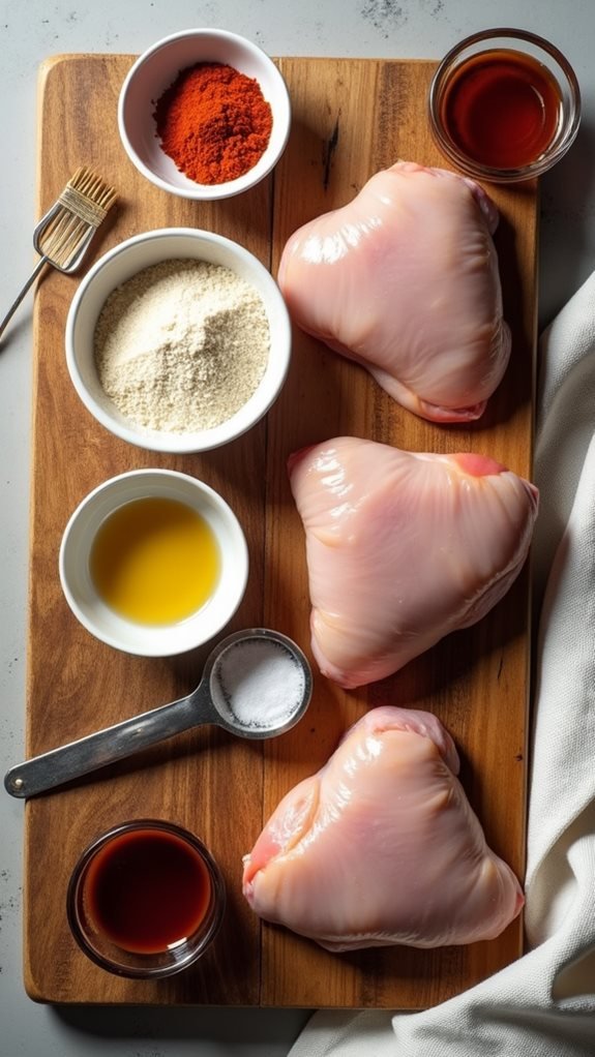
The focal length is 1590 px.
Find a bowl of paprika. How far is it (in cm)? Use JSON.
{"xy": [204, 113], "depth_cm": 76.8}
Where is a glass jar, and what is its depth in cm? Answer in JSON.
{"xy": [145, 900], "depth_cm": 77.8}
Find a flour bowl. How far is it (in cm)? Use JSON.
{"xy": [178, 357], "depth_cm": 74.4}
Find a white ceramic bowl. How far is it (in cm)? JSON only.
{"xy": [129, 268], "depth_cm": 76.3}
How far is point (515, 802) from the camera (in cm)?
79.9
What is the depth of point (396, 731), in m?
0.771
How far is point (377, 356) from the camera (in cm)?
77.4
